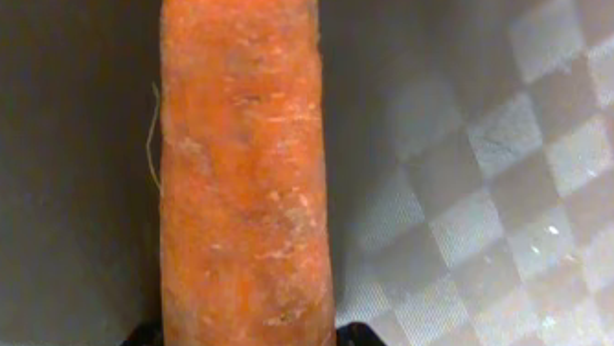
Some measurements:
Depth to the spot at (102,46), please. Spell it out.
Eight centimetres

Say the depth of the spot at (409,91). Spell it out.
Ten centimetres

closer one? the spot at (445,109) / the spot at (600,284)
The spot at (445,109)

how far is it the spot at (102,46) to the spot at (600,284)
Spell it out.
Eleven centimetres

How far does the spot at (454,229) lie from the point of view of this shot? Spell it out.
Eleven centimetres

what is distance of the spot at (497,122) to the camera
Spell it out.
Ten centimetres

